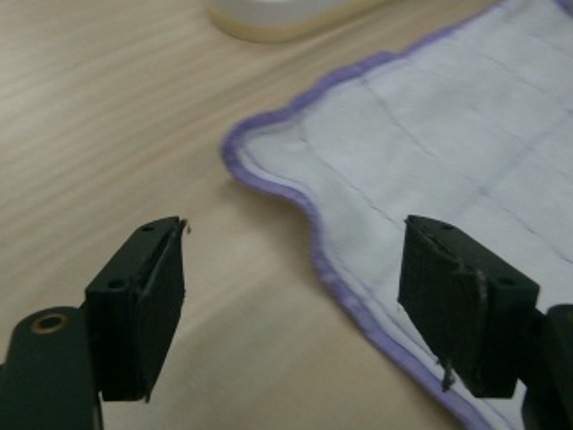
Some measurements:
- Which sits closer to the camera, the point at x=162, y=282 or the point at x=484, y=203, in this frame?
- The closer one is the point at x=162, y=282.
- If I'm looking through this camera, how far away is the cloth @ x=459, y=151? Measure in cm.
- The cloth @ x=459, y=151 sits about 19.1 centimeters away.
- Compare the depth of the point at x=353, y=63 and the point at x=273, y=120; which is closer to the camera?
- The point at x=273, y=120, by the look of it.
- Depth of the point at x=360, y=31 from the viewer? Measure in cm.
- 23.2 centimeters, roughly.
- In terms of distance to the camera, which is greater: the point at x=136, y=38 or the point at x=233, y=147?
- The more distant is the point at x=136, y=38.
